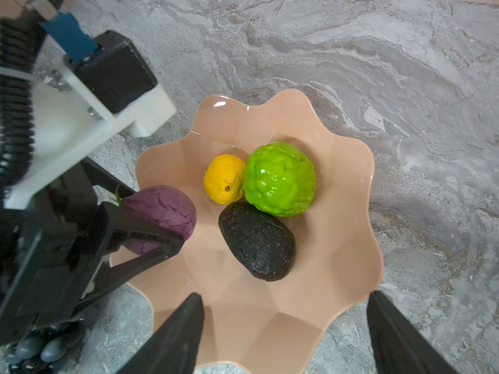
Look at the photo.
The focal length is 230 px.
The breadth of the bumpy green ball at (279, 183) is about 0.067m.
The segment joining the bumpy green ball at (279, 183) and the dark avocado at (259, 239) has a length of 0.050m.
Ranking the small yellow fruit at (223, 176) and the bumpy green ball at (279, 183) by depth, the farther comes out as the small yellow fruit.
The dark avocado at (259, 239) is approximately 0.049m in width.
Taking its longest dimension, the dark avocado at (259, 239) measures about 0.085m.
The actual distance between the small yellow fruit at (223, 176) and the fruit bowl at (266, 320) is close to 0.130m.
